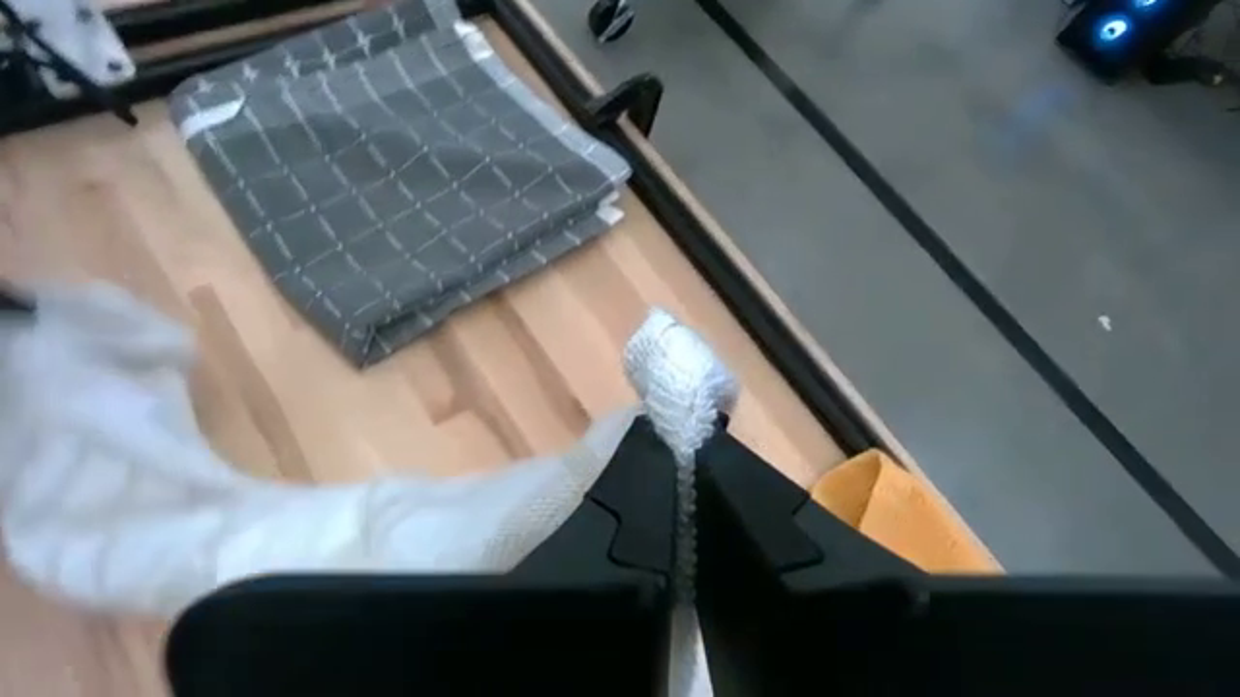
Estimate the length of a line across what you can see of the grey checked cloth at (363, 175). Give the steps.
Real span ≈ 24.5 cm
Endpoints: (247, 241), (523, 84)
Apparent span = √((523 - 247)² + (241 - 84)²) = 318 px
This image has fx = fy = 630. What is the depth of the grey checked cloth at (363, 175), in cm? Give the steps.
Distance from the camera = focal length · real span / apparent span = 630 · 24.5 / 318 = 48.5 cm
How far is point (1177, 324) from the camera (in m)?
1.709
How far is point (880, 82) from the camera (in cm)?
187.2
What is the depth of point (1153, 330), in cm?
167.7
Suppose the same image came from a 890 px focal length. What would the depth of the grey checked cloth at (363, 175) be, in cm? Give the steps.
Distance from the camera = focal length · real span / apparent span = 890 · 24.5 / 318 = 68.6 cm
